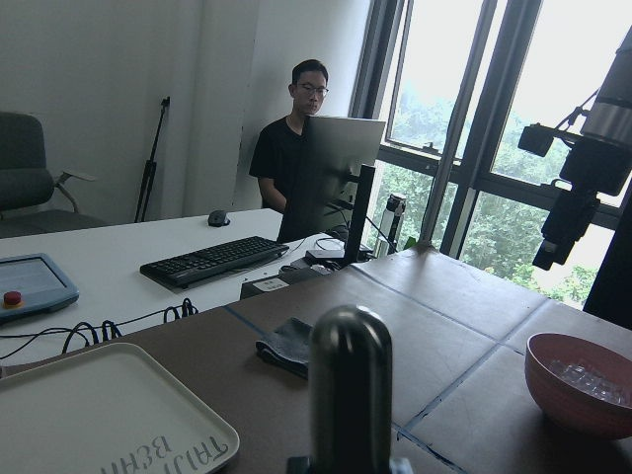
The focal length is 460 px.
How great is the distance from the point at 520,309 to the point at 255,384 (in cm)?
76.0

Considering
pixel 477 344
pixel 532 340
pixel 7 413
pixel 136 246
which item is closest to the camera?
pixel 7 413

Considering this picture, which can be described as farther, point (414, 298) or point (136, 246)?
point (136, 246)

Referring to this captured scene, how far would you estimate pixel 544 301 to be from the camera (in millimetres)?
1221

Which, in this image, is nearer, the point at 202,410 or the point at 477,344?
the point at 202,410

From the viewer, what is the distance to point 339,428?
115mm

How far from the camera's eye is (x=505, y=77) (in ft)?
8.495

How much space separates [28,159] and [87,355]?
6.607 ft

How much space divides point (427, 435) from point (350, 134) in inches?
32.97

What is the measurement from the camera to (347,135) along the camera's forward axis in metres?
1.245

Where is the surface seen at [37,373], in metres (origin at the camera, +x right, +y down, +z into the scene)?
(-0.360, 0.173, 0.589)

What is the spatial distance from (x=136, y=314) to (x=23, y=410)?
0.422m

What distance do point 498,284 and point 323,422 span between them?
127.2 cm

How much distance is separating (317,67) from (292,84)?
16.0 cm

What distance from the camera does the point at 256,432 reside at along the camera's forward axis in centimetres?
57.8

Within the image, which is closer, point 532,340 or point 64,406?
point 64,406

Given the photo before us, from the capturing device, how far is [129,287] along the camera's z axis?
1056 mm

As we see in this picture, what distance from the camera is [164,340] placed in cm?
72.7

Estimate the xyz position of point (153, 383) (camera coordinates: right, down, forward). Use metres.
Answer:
(-0.221, 0.195, 0.622)

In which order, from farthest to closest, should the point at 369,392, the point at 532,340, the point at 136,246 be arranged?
the point at 136,246
the point at 532,340
the point at 369,392

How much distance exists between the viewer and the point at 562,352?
793mm

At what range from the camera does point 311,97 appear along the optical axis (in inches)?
95.13

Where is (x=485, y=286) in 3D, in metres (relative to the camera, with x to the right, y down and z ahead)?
(0.457, 0.128, 1.244)
